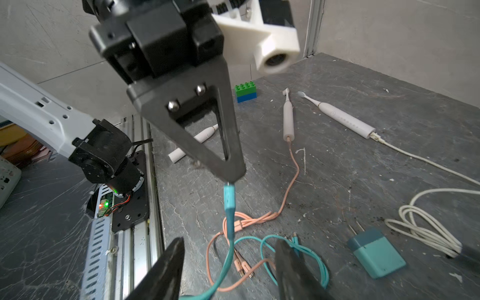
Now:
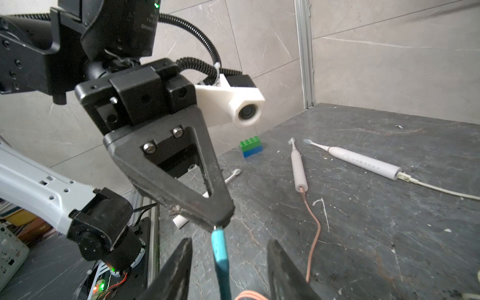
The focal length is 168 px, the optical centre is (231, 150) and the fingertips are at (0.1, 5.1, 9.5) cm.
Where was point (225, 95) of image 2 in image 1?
[254, 35]
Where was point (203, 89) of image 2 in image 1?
[229, 25]
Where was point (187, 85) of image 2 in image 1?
[216, 36]
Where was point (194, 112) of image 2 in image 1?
[219, 67]
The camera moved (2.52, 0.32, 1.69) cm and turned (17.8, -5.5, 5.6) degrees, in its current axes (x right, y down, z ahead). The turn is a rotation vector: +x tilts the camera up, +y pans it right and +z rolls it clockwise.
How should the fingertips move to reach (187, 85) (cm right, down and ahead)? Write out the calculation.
Same point in image 1: (216, 36)
Lens distortion: small
Without the rotation = (216, 36) rotated by (-17.8, 5.5, -5.6) degrees = (226, 102)
Shift in x = 226 − 187 = 39 px
Pixels from centre = 226 − 231 = -5 px
Depth = (focal length × move right − pixels from centre × move ahead) ÷ shift = (168 × 2.52 − (-5) × 1.69) ÷ 39 = (423.36 − (-8.45)) ÷ 39 = 431.81 ÷ 39 = 11.1 cm
Right of the camera ≈ -2.9 cm
Down from the camera ≈ -4.0 cm
Offset = (right, down, depth) − fingertips = (-2.9, -4.0, 11.1) − (0.1, 5.1, 9.5) = (-3.0, -9.1, 1.6) cm
Is that point where the fingertips would close? no
